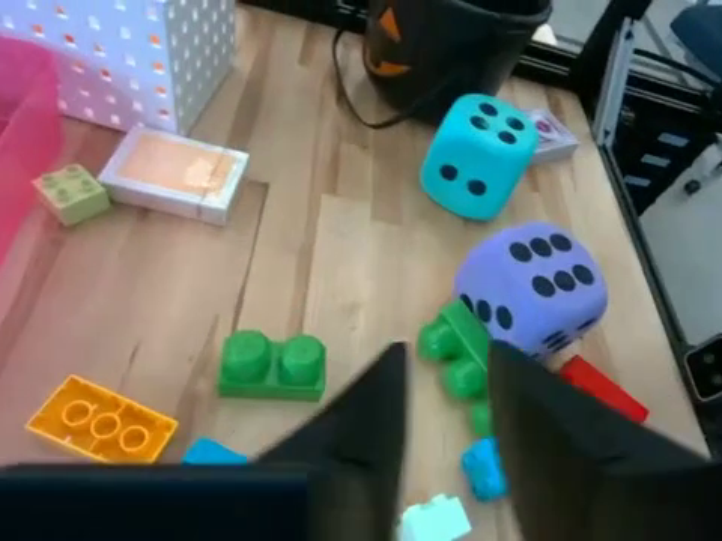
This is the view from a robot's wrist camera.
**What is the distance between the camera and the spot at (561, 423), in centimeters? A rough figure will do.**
7

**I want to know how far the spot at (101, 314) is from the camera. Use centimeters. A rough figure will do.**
32

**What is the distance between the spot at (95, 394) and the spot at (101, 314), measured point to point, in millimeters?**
64

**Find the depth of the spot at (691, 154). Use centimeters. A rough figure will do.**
69

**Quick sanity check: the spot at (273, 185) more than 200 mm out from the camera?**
Yep

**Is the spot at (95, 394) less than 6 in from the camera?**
Nope

